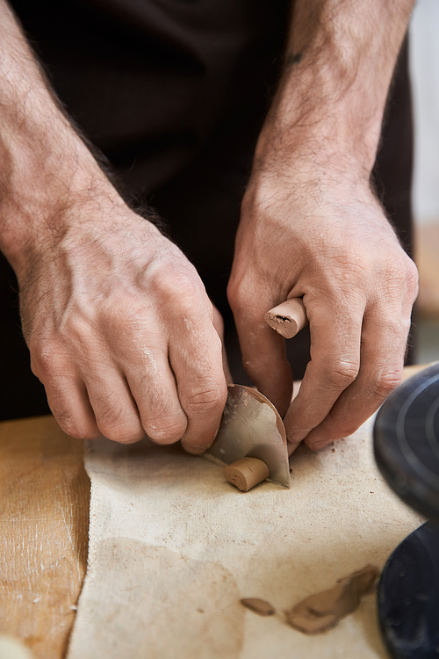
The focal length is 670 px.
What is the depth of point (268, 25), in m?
0.533
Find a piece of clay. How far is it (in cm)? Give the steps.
Pixel: (332, 602)
Endpoints: (292, 626), (378, 572)
Size in the image = √((378 − 292)² + (626 − 572)²) = 102 px
Physical size ≈ 4.8 cm
Distance from the camera = focal length × physical size / size in the image = 670 × 4.8 / 102 = 31.5 cm
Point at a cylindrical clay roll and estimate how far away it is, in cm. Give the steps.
Pixel: (246, 473)
Endpoints: (225, 476), (268, 469)
Size in the image = √((268 − 225)² + (476 − 469)²) = 44 px
Physical size ≈ 2.6 cm
Distance from the camera = focal length × physical size / size in the image = 670 × 2.6 / 44 = 39.6 cm
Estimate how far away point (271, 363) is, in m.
0.438
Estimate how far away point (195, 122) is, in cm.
53.4
